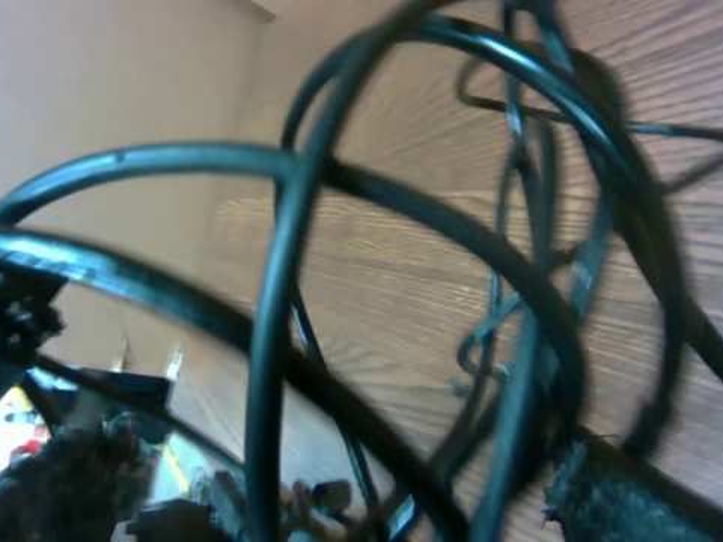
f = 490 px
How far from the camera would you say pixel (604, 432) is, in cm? 29.4 cm
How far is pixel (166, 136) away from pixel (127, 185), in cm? 12.3 cm
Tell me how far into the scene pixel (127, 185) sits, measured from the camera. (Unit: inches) 35.7 in
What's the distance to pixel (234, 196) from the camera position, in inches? 36.2 in
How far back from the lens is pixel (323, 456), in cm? 51.4 cm
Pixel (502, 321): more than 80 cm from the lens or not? No
